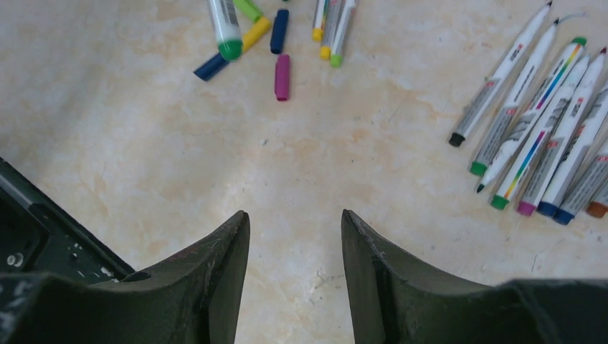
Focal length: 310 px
Query: Check whether the end effector's approach axis comes within 14 mm of the magenta cap near (282, 68).
Result: no
Query: how far left-right is the blue cap near (279, 26) relative to the hand
(in mm)
Result: left by 18
Query: fingertips to the blue cap near (279, 26), forward component along the gripper's axis only? (in mm)
Result: 211
